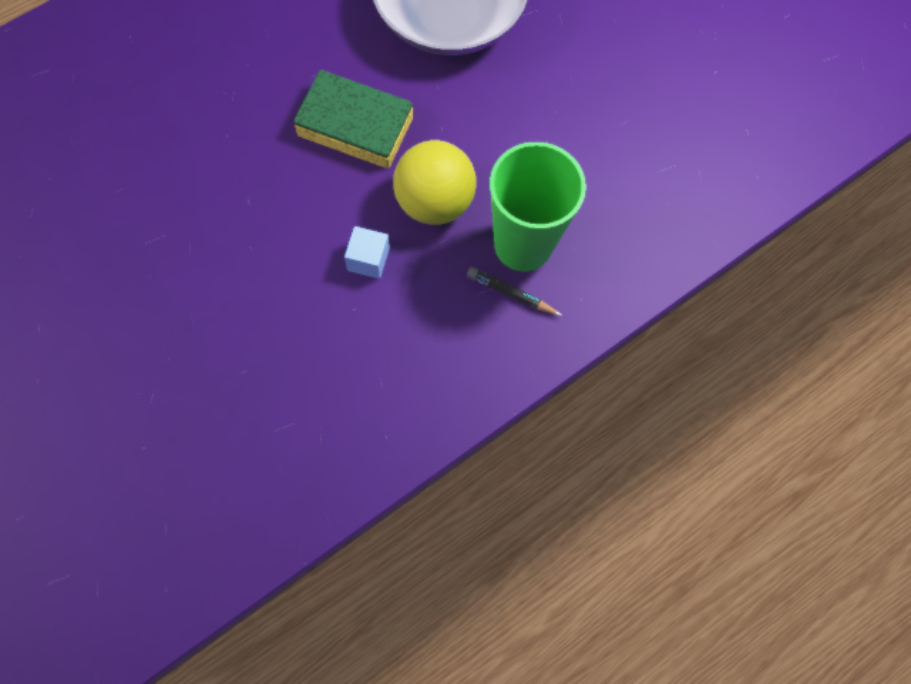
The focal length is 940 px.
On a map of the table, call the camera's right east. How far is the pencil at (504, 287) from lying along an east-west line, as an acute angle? 27°
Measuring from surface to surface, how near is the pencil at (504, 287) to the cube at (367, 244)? 0.07 m
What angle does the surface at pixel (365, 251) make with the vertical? 90°
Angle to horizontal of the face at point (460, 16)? 0°
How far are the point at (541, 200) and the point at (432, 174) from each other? 0.10 m
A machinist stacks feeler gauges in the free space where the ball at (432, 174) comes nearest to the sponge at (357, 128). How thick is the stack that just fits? 0.02 m
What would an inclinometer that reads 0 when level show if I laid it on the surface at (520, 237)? 84°
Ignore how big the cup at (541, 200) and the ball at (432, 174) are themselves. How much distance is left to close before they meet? 0.02 m
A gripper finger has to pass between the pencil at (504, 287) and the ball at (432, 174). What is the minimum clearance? 0.04 m
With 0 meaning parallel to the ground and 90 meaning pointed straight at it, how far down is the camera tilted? 71°
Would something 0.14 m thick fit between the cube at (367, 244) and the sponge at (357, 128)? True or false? false
